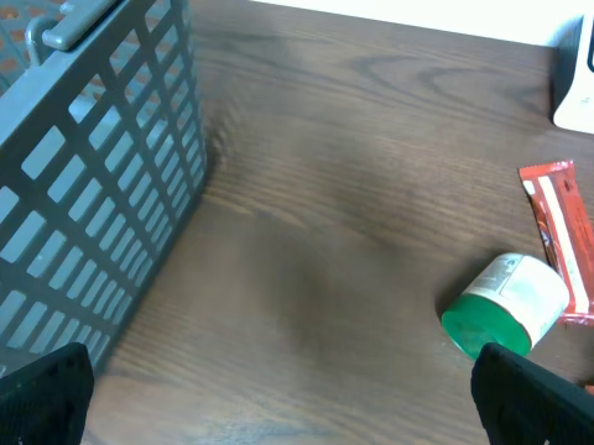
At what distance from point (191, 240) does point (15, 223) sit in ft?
0.783

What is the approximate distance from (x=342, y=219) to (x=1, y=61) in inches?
15.40

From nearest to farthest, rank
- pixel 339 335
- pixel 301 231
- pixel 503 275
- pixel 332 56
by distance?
1. pixel 503 275
2. pixel 339 335
3. pixel 301 231
4. pixel 332 56

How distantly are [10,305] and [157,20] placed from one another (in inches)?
6.88

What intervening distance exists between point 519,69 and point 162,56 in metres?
0.473

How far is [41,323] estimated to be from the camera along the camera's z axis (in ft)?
0.738

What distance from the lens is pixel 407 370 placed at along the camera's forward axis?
361 millimetres

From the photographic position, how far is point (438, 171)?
0.456 meters

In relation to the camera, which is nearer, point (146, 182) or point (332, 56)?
point (146, 182)

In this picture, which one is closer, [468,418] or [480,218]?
[468,418]

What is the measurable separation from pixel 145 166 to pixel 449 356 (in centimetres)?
30.5

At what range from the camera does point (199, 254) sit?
409 millimetres

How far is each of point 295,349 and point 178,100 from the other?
0.236 m

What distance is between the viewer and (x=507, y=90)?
510 millimetres

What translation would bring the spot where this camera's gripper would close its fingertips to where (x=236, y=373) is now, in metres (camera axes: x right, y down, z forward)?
(-0.049, 0.102, 0.263)

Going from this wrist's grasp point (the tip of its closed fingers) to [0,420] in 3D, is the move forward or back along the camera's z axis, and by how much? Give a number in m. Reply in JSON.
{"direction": "back", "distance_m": 0.031}

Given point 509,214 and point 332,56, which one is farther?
point 332,56

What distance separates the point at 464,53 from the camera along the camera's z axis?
0.540 metres

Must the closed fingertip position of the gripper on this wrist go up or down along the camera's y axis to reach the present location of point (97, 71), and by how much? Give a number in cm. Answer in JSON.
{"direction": "up", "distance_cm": 10.8}

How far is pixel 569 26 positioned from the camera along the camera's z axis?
51.6 centimetres

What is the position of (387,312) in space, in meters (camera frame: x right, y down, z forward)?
(0.086, 0.085, 0.384)

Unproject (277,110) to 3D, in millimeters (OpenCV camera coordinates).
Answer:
(-24, -138, 496)

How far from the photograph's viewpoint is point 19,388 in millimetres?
69

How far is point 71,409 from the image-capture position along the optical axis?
3.38 inches

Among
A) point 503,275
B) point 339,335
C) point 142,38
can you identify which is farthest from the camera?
point 339,335

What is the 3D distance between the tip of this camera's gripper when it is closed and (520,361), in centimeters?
5.2

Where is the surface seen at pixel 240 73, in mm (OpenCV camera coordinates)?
(-74, -196, 524)
